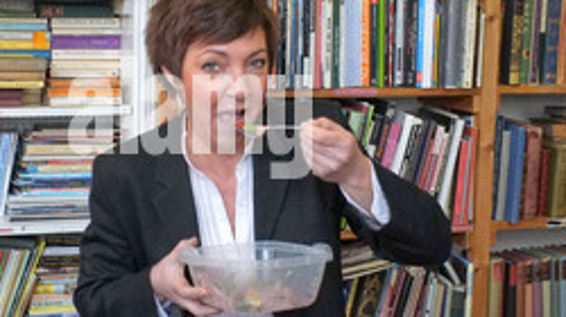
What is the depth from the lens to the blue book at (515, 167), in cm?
284.0
